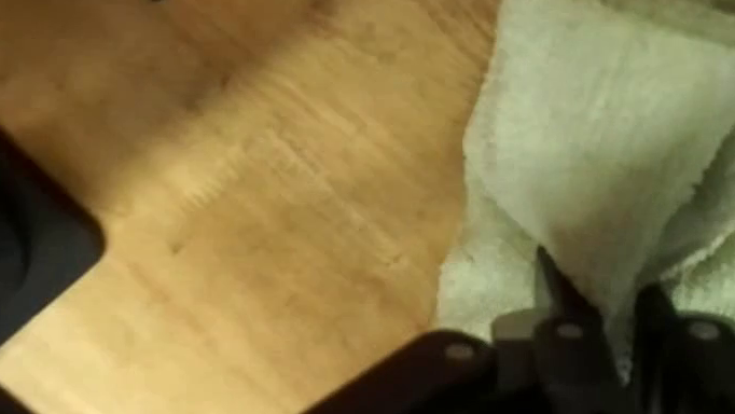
Operator: In three-dimensional space, how far apart are the spot at x=245, y=401 and the spot at x=505, y=342?
Robot: 16 cm
Operator: So is the spot at x=208, y=81 further from the camera than 30 cm, would you say?
Robot: no
Operator: i need the depth for the spot at x=616, y=141
Robot: 14 cm
Operator: Tell me the distance between the spot at x=177, y=180 and the spot at x=0, y=127.
Robot: 5 cm
Operator: How far off is the spot at x=245, y=401 from whoever took this picture?
Robot: 28 cm
Operator: So how far is the spot at x=413, y=43 from the spot at x=208, y=81?
Robot: 6 cm
